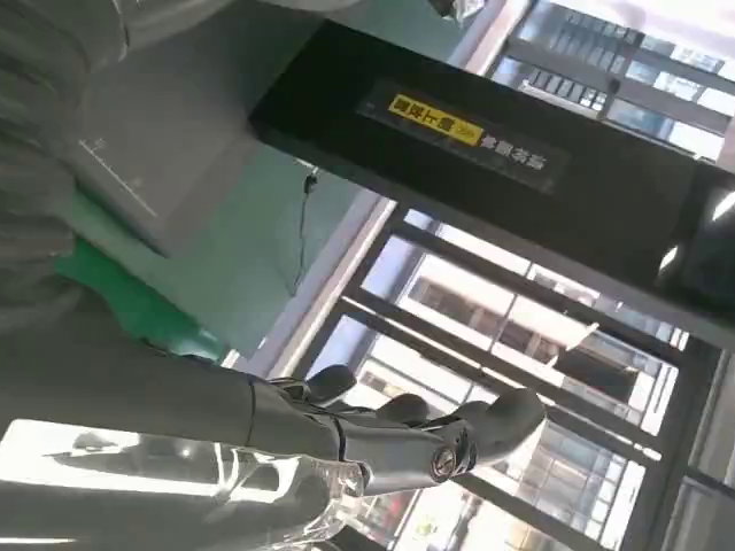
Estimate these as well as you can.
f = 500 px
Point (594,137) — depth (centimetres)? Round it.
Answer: approx. 42 cm
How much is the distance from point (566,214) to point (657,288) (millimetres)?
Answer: approx. 94 mm
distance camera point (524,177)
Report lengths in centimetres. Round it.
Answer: approx. 42 cm
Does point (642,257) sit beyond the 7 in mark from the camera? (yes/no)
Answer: yes
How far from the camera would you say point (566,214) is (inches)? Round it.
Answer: approx. 16 in
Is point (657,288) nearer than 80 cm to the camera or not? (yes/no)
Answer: yes
